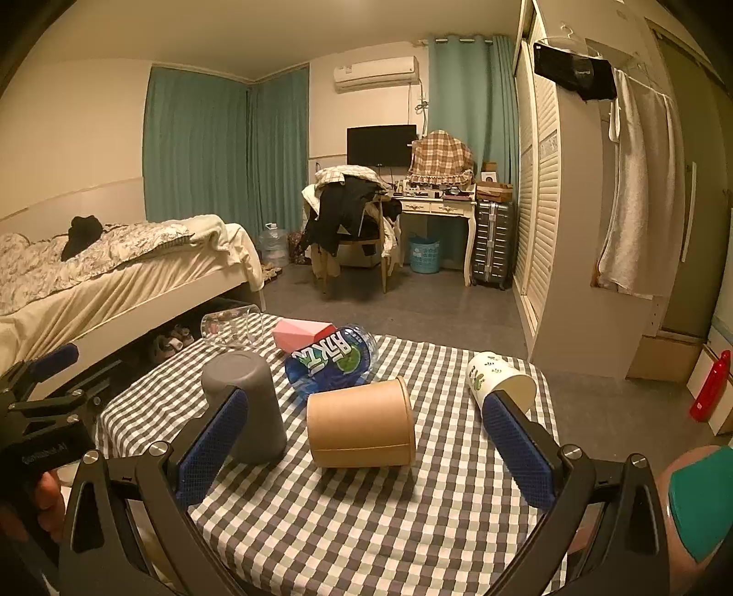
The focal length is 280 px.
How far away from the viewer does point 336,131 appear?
103.96 inches

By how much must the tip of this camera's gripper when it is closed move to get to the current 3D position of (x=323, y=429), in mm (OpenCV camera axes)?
(-36, 62, 83)

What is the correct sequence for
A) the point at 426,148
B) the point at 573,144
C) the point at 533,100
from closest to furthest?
the point at 573,144 → the point at 533,100 → the point at 426,148

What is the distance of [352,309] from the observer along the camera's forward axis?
1.858 metres

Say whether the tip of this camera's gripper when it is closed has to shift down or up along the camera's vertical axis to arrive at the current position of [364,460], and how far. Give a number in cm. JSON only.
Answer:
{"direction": "down", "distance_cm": 9.1}

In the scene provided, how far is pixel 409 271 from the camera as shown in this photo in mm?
2612

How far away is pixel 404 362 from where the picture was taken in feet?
1.338

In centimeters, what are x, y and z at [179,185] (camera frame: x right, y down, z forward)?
(-200.5, -131.0, 233.5)

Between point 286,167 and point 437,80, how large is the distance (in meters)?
2.034

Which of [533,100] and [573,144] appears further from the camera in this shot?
[533,100]

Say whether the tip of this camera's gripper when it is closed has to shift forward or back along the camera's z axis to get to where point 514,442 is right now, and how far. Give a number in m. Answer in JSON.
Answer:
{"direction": "back", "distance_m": 0.051}

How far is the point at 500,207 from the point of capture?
6.354ft

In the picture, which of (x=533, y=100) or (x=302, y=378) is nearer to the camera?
(x=302, y=378)

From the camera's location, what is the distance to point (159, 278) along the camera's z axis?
106.1cm

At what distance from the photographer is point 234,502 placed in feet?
0.620

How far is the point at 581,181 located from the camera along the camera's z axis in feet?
2.617

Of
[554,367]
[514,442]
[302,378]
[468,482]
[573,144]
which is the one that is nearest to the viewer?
[514,442]

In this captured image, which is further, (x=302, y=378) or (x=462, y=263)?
(x=462, y=263)

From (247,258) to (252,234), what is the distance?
2.206 m

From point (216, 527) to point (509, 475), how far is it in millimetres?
275

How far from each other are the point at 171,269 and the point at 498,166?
2.615 metres

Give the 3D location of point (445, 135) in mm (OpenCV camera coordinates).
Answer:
(731, -1593, 2187)

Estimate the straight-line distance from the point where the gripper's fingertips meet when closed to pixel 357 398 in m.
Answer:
0.111

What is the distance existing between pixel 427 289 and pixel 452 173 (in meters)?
1.084

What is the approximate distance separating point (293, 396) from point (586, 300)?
3.990ft

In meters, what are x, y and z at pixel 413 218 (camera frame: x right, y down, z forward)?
(0.453, -0.861, 2.628)

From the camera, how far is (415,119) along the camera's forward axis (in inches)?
89.68
